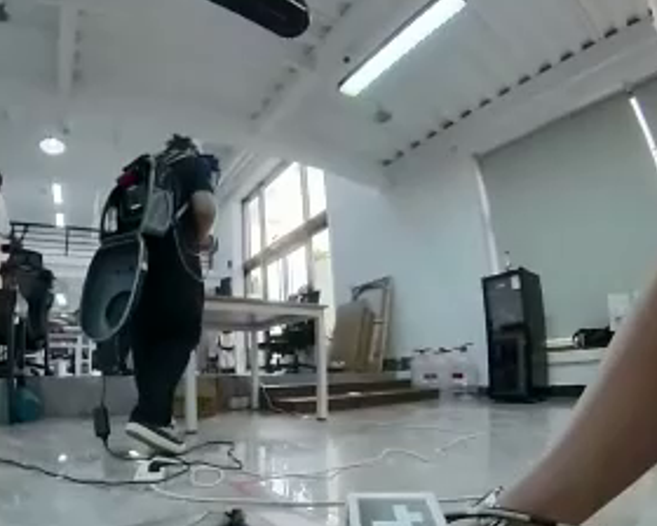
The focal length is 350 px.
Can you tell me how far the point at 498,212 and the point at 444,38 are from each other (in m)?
1.883

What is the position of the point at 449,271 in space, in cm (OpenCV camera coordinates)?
(144.9, 7.2, 437.4)

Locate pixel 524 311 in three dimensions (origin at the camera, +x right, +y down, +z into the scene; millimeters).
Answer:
(1721, 358, 3061)

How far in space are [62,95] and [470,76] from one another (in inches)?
159.26

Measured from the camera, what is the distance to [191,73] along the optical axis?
3209 millimetres

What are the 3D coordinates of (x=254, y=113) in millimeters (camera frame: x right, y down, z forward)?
(-768, -1710, 3956)

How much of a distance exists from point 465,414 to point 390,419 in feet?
1.832

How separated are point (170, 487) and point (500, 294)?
3.209m

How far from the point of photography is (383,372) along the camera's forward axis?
4599 mm

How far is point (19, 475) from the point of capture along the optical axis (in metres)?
0.675

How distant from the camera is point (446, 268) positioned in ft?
14.448

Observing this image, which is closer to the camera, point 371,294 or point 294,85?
point 294,85

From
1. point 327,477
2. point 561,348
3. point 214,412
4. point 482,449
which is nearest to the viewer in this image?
point 327,477

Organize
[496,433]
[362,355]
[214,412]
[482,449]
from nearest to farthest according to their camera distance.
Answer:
[482,449] < [496,433] < [214,412] < [362,355]

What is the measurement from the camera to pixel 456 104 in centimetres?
419.2

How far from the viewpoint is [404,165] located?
5.109 meters

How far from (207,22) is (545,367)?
4.267 metres

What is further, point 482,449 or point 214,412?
point 214,412

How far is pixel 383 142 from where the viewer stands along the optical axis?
484.0 cm

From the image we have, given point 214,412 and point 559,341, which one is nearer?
point 214,412

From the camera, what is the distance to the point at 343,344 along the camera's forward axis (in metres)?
5.071

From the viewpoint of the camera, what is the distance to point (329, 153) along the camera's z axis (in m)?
4.684

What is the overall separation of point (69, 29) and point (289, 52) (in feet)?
6.226
